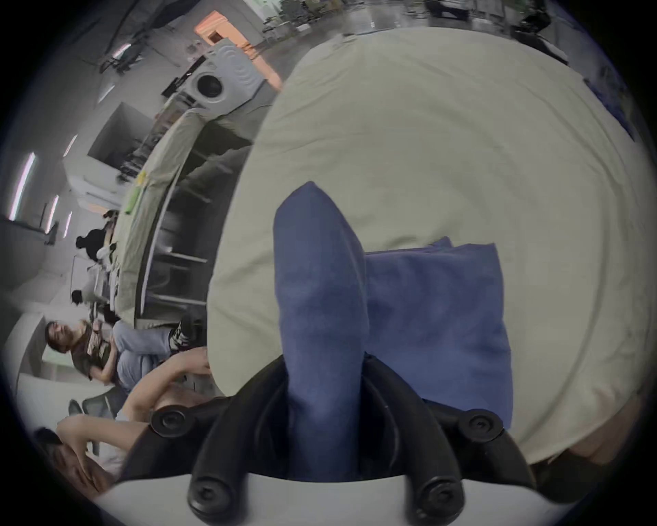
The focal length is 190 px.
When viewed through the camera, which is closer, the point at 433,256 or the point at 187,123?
the point at 433,256

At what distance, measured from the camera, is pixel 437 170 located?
18.5cm

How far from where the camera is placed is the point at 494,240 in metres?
0.14

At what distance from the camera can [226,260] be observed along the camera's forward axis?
31.1 centimetres

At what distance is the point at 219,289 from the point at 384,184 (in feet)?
0.99

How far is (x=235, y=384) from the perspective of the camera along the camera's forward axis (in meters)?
0.25

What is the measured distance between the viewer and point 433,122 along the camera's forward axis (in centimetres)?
19.6

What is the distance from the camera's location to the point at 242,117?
5.083 feet

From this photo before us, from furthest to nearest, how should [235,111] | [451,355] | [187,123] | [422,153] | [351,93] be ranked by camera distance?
[235,111], [187,123], [351,93], [422,153], [451,355]

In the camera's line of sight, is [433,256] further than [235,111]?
No

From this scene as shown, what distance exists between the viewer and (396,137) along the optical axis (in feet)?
0.71

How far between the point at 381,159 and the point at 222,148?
1310 millimetres

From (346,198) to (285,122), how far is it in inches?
10.87

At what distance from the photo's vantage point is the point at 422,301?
15.3cm

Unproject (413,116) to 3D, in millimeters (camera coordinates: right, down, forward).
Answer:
(123, -214, 211)

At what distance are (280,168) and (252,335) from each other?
27.0 cm

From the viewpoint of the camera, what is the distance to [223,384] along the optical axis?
26.3cm

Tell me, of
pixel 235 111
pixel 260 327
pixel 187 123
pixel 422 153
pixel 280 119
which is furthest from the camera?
pixel 235 111

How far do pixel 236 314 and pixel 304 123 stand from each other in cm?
36.1

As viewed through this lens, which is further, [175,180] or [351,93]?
[175,180]

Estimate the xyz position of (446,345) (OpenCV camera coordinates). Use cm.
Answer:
(10.1, 7.0, 13.8)

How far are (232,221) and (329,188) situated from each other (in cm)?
20.3

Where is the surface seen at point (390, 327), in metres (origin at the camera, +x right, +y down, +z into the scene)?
(0.054, 0.056, 0.159)
